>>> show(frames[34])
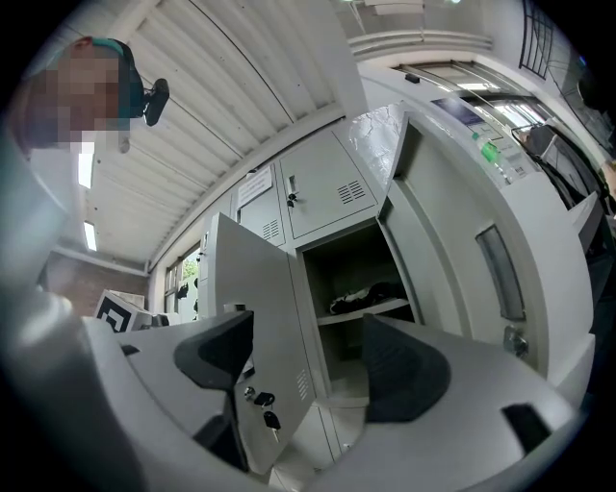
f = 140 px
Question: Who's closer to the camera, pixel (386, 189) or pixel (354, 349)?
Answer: Pixel (386, 189)

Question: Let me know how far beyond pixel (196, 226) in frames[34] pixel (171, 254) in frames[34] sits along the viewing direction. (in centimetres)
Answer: 41.7 centimetres

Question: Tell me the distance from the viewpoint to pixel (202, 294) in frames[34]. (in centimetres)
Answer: 62.0 centimetres

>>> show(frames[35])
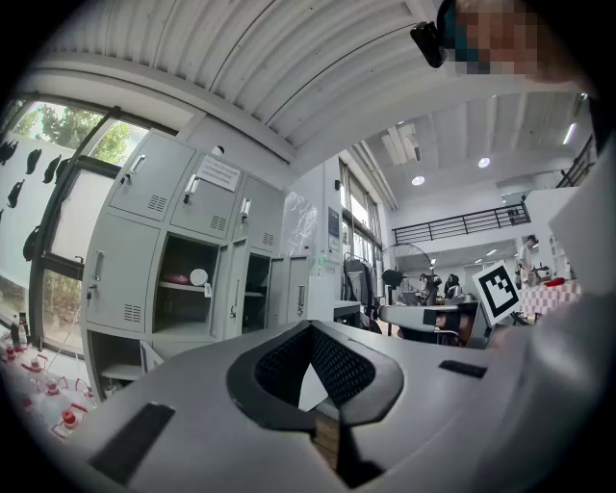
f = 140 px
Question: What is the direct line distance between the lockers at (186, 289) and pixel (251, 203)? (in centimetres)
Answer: 54.8 centimetres

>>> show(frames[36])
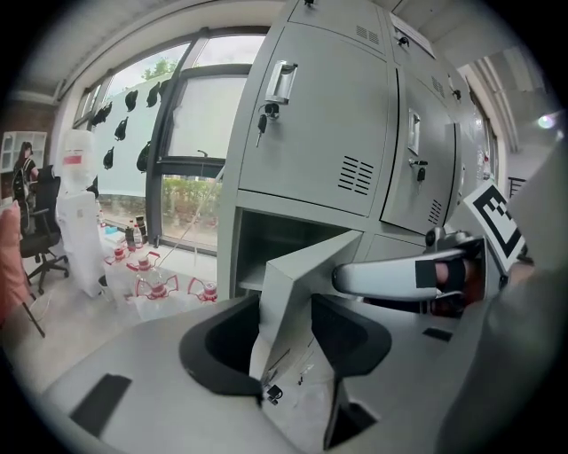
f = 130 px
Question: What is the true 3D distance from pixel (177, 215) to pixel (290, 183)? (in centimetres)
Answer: 126.1 centimetres

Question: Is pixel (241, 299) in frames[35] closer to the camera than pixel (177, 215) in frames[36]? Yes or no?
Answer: Yes

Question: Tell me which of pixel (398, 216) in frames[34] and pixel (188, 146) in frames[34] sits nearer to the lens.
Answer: Pixel (398, 216) in frames[34]

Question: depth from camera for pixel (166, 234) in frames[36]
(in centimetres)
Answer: 107.7 centimetres

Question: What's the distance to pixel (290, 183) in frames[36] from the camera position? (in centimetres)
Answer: 23.0 centimetres

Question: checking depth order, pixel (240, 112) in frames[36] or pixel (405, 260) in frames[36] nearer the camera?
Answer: Pixel (405, 260) in frames[36]

